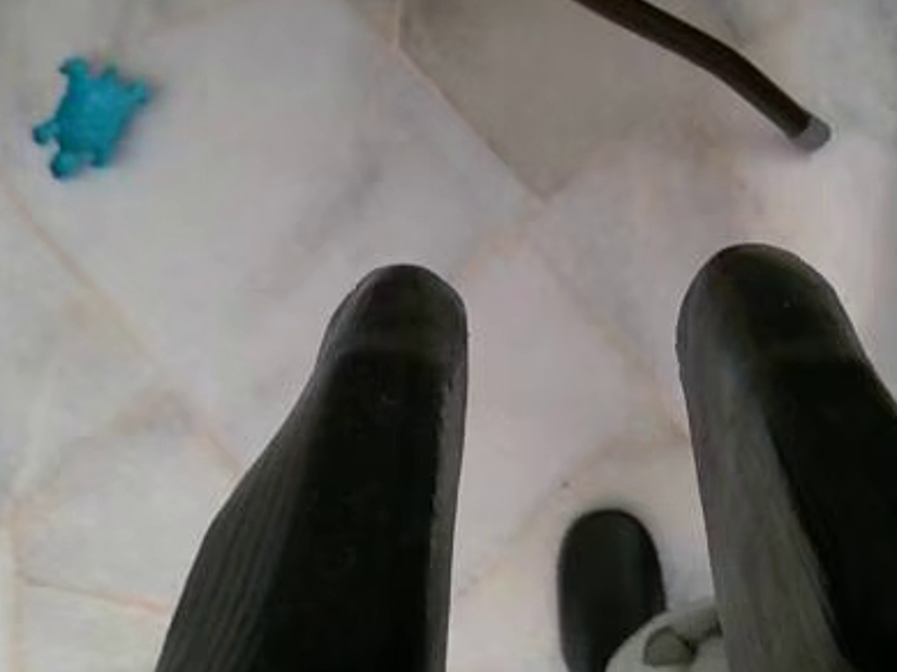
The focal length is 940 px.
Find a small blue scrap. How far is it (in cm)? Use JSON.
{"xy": [100, 102], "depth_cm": 68.3}
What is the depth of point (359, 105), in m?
0.69
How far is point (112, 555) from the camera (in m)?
0.62
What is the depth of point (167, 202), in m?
0.67
